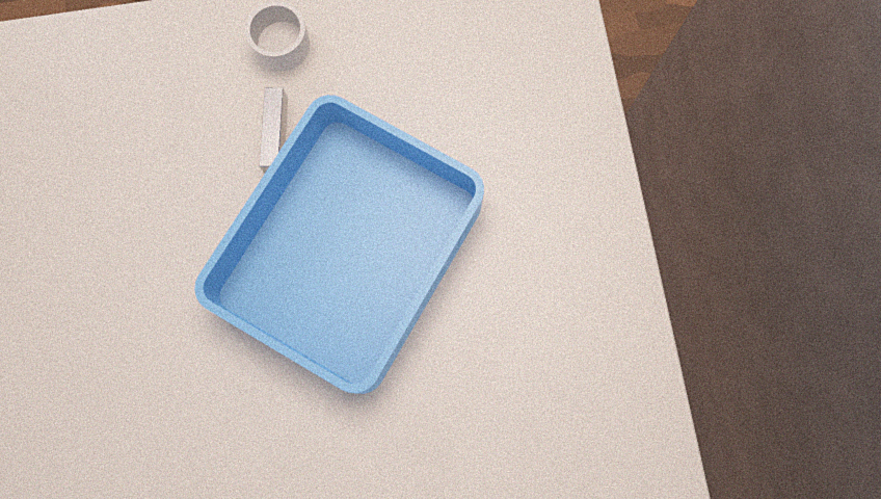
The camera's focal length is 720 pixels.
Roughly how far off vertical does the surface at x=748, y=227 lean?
0°.
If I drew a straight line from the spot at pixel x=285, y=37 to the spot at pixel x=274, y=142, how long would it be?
128 millimeters.
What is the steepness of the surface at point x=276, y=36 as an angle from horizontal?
0°.
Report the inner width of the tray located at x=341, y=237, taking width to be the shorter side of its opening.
178 millimeters.
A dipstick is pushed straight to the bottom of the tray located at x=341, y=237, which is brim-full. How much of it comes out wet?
51 millimeters.
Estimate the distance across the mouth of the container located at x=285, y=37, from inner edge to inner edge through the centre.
53 millimeters.
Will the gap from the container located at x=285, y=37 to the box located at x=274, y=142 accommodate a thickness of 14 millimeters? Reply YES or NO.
YES.
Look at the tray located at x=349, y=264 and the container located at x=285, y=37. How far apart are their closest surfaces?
70 millimeters.
